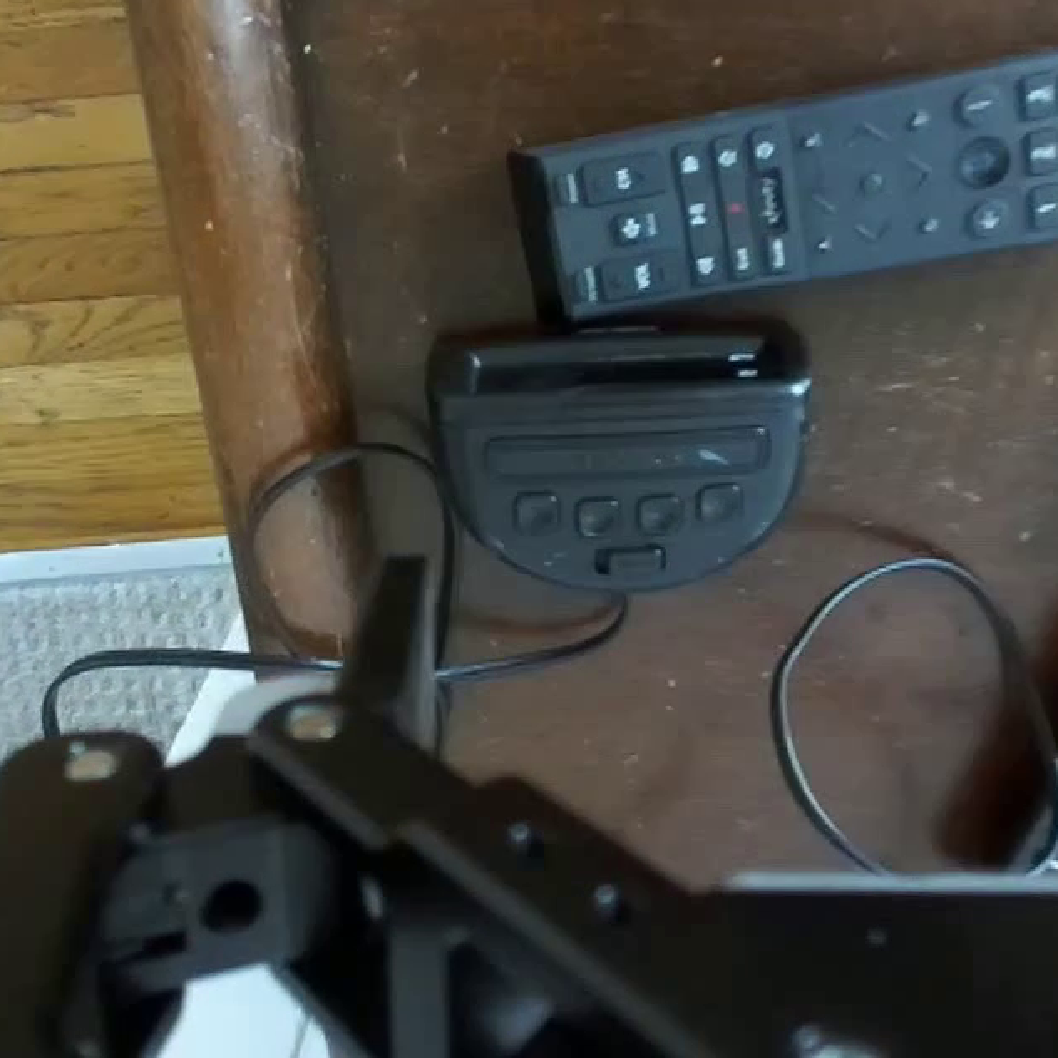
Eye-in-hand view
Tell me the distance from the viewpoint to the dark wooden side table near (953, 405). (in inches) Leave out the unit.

14

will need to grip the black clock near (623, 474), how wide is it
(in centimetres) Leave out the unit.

9

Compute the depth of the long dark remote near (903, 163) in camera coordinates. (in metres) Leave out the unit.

0.30

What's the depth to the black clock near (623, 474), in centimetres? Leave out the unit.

31

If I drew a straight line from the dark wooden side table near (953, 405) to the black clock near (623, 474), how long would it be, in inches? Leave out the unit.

4

